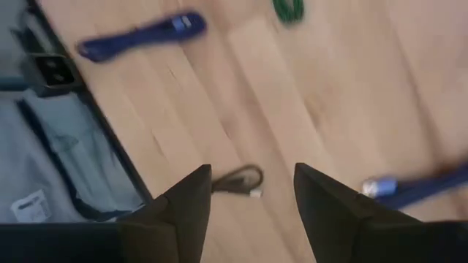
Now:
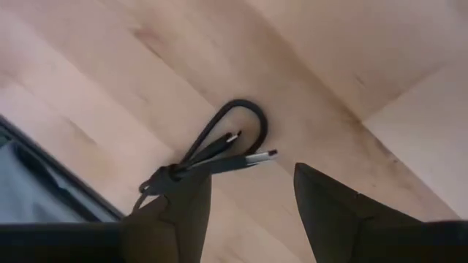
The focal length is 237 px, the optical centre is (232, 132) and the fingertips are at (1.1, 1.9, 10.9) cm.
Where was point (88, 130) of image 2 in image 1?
[165, 148]
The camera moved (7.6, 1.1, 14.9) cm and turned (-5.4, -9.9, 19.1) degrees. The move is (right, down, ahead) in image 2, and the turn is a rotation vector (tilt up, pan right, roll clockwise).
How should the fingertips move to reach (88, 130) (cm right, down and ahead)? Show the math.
In image 1: (165, 148)
Lens distortion: small
With the camera's turn undone = (165, 148) rotated by (5.4, 9.9, -19.1) degrees = (212, 139)
Shift in x = 212 - 88 = 124 px
Pixels from centre = 212 - 232 = -20 px
Depth = (focal length * move right - pixels from centre * move ahead) / shift = (237 * 7.6 - (-20) * 14.9) / 124 = (1801.2 - (-298)) / 124 = 2099.2 / 124 = 16.9 cm
Right of the camera = (x - centre x) * depth / focal length = (88 - 232) * 16.9 / 237 = -10.3 cm
Down from the camera = (y - centre y) * depth / focal length = (130 - 132) * 16.9 / 237 = -0.1 cm
From the fingertips = (right, down, depth) - fingertips = (-10.3, -0.1, 16.9) - (1.1, 1.9, 10.9) = (-11.4, -2.0, 6.0) cm
Between the fingers? no
